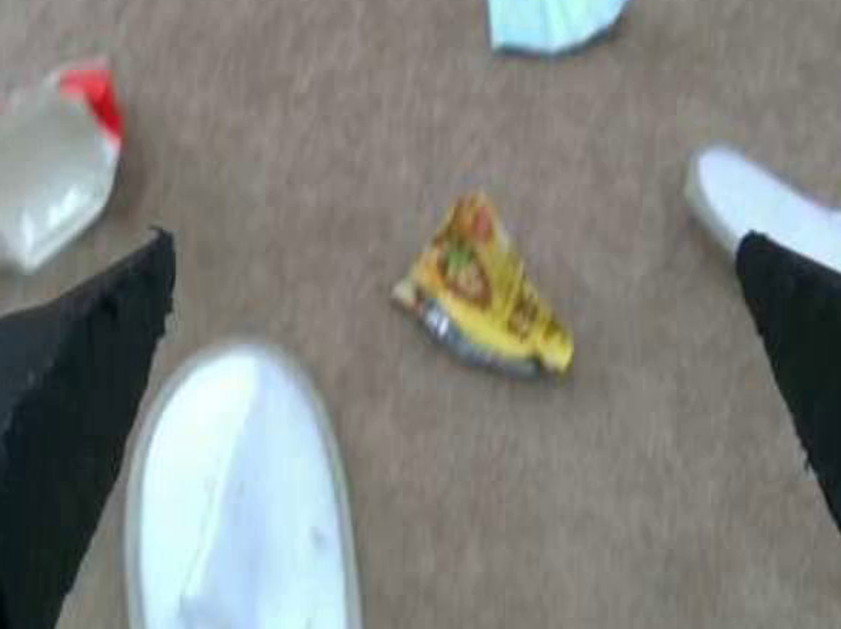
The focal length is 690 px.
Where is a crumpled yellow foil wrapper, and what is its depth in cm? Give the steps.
Position in the image: (481, 293)
Edge pixels: (432, 335), (529, 276)
Size in pixels = sqrt((529 - 432)^2 + (335 - 276)^2) = 114 px
True size: about 6.5 cm
Distance from the camera = focal length * true size / size in pixels = 690 * 6.5 / 114 = 39.3 cm
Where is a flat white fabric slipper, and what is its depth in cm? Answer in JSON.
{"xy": [240, 548], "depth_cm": 32.4}
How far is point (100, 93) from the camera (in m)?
0.441
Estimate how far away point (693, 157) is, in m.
0.488
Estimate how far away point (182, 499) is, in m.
0.338
